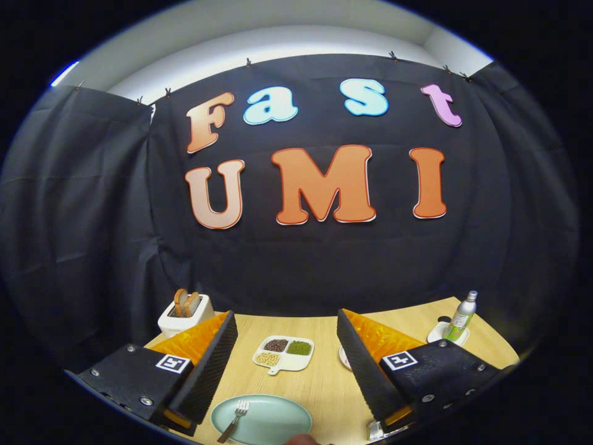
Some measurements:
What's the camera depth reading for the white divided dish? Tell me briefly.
Looks like 48.1cm.
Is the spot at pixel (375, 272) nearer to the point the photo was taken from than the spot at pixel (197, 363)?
no
